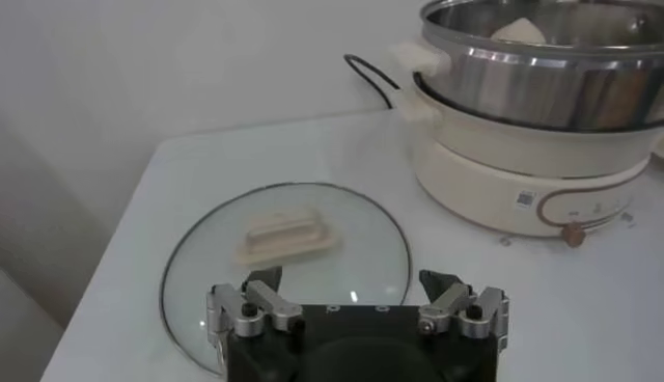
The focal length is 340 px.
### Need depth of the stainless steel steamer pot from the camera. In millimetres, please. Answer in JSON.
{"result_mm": 276}

